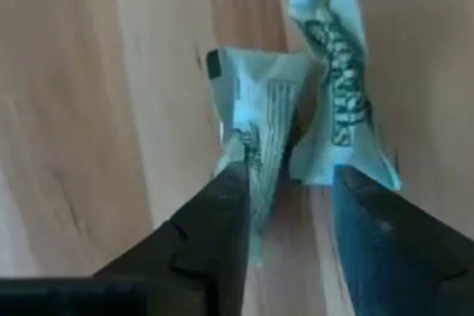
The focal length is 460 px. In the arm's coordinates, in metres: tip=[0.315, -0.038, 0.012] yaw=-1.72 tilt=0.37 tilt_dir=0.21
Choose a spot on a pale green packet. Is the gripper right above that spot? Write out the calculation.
Pale green packet: pixel (339, 143)
Where the gripper would land: (299, 185)
Error right in the picture: about 0.010 m
Error up in the picture: about 0.012 m
Picture right, in the arm's axes = (cos(yaw), sin(yaw)) = (cos(-1.72), sin(-1.72)) = (-0.149, -0.989)
Picture up, in the arm's axes = (-sin(yaw), cos(yaw)) = (0.989, -0.149)
Move = error right * picture right + error up * picture up = 0.010 * (-0.149, -0.989) + 0.012 * (0.989, -0.149) = (0.010, -0.012) m
Target = tip + move = (0.315, -0.038) + (0.010, -0.012) = (0.325, -0.050) m
Length of the move = sqrt(0.010^2 + (-0.012)^2) = 0.016 m
Lined up (within 0.02 m)? 0.016 < 0.02, so yes
